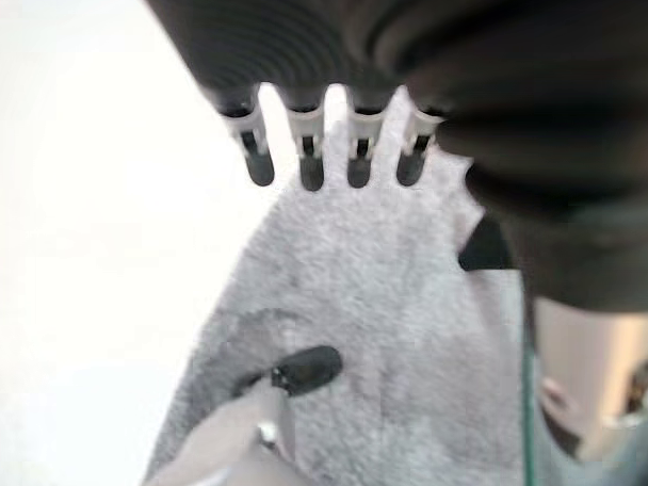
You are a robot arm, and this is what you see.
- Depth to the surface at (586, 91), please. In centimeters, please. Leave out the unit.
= 4.2
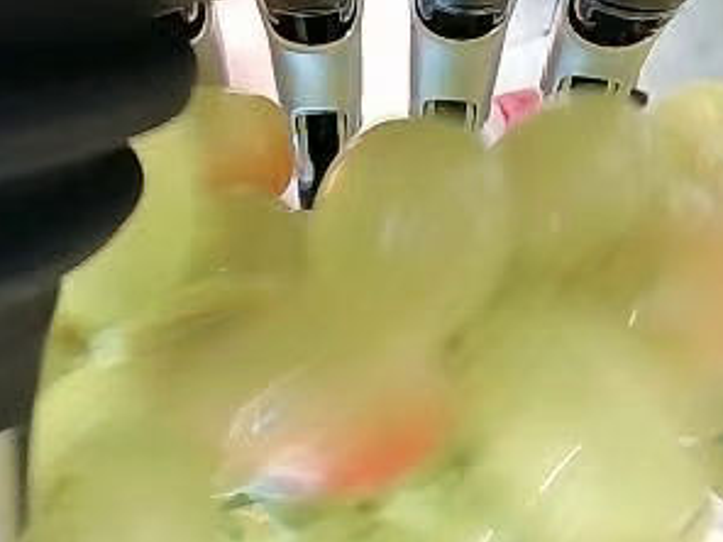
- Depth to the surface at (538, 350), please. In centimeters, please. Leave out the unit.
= 9.1
